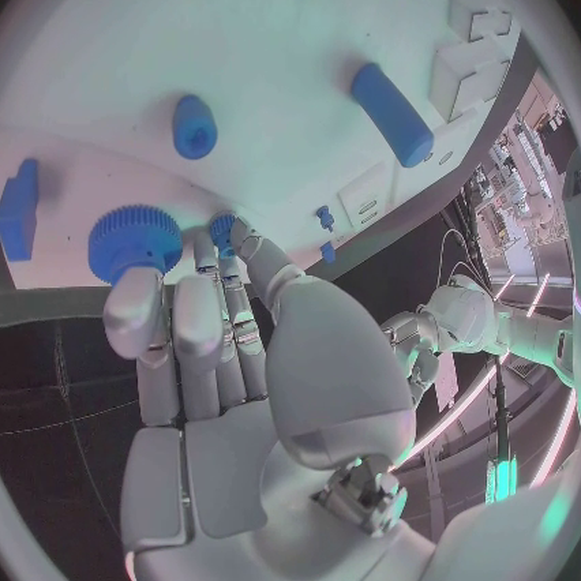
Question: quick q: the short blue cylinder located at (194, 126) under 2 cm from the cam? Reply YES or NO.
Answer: NO

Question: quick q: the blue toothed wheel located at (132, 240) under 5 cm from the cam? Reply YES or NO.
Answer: NO

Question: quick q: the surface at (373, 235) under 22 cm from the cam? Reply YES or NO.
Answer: NO

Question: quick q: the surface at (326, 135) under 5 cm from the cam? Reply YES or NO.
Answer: NO

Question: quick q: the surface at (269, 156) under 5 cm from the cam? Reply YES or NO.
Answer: NO

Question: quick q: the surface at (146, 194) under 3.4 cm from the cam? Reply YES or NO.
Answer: NO

